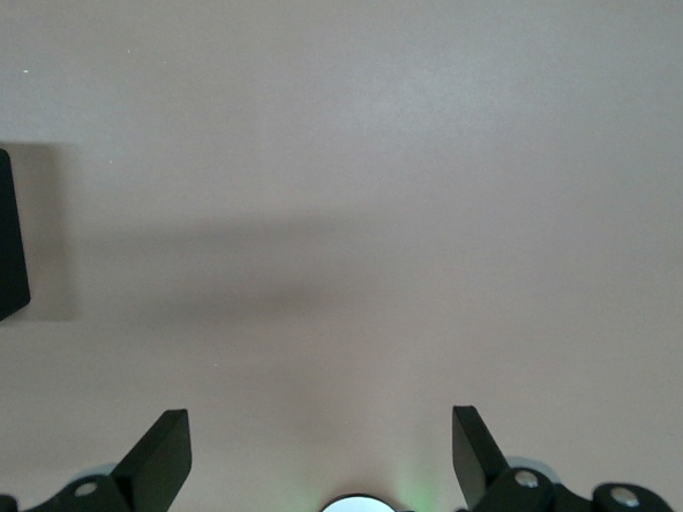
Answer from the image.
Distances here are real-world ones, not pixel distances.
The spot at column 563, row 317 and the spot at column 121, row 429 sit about 694 millimeters from each other.
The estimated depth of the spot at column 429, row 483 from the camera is 706 millimeters.
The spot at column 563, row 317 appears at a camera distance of 633 millimeters.
